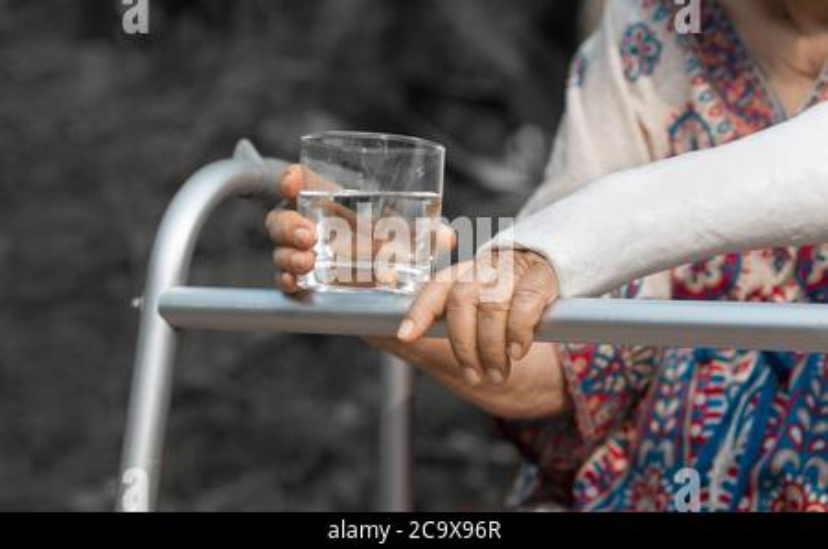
I need the width of the glass of water at column 370, row 209. Report lengths in feet. Approx. 0.3ft
Tell me how far into the scene the glass of water at column 370, row 209 sits, measured from the camera. Report lengths in feet. Approx. 4.4ft
